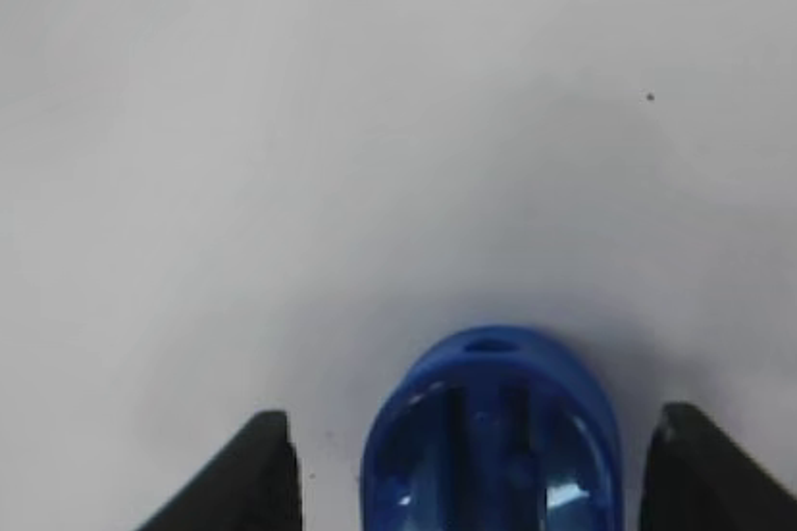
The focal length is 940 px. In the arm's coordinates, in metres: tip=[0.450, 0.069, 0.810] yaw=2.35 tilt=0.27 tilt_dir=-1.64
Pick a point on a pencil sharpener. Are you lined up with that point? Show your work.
Pencil sharpener: at (493, 478)
Going straight down, the gripper lands at: (474, 410)
Error right in the image ≈ 0.002 m
Error up in the image ≈ -0.009 m
Image right, in the arm's axes = (cos(yaw), sin(yaw)) = (cos(2.35), sin(2.35)) = (-0.703, 0.711)
Image up, in the arm's axes = (-sin(yaw), cos(yaw)) = (-0.711, -0.703)
Move = error right · image right + error up · image up = 0.002 · (-0.703, 0.711) + (-0.009) · (-0.711, -0.703) = (0.005, 0.008) m
Goal = tip + move = (0.450, 0.069) + (0.005, 0.008) = (0.455, 0.077) m
Length of the move = √(0.005² + 0.008²) = 0.009 m
Lined up (within 0.02 m)? 0.009 < 0.02, so yes
